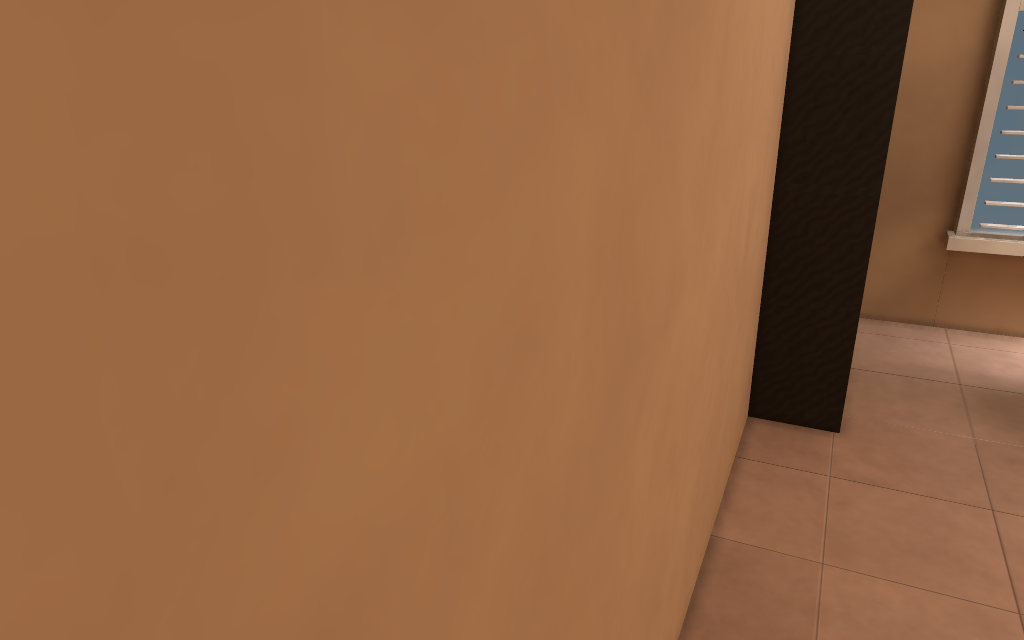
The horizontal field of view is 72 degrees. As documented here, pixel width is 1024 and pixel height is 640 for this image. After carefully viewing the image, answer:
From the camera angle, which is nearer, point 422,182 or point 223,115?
point 223,115

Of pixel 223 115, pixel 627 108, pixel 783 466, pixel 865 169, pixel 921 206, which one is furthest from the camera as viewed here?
pixel 921 206

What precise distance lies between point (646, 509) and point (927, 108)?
2.894m

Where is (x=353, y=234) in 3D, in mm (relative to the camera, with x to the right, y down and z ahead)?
(-77, -41, 340)

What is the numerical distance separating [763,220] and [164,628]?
7.096 feet

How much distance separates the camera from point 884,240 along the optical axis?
3396 mm

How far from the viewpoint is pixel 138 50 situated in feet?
0.741

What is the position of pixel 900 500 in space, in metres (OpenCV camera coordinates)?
(1.200, 0.557, 2.171)

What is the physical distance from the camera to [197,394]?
267 mm

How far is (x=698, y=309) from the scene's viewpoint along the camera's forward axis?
129.5cm

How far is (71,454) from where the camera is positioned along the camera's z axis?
224 mm

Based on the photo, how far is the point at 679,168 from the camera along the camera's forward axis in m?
0.982

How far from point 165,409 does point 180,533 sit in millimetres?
51

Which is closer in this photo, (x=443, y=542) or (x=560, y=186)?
(x=443, y=542)

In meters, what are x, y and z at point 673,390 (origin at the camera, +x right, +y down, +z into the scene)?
(0.270, 0.118, 1.177)

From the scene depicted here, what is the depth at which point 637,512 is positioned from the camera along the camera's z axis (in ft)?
3.430

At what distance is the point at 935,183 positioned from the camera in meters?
3.225

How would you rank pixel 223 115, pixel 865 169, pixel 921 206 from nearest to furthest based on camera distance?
1. pixel 223 115
2. pixel 865 169
3. pixel 921 206

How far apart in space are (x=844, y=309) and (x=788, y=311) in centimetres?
17.8

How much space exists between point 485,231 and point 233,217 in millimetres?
216

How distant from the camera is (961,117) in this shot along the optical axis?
3.097m

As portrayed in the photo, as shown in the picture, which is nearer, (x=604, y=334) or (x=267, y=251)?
(x=267, y=251)

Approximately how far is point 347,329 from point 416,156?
10.3 centimetres
